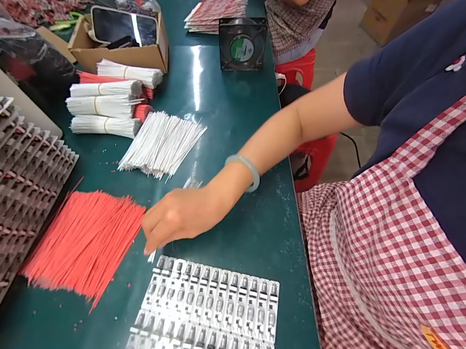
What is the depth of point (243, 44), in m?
0.529
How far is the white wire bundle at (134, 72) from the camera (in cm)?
51.3
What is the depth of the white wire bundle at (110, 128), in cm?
46.0
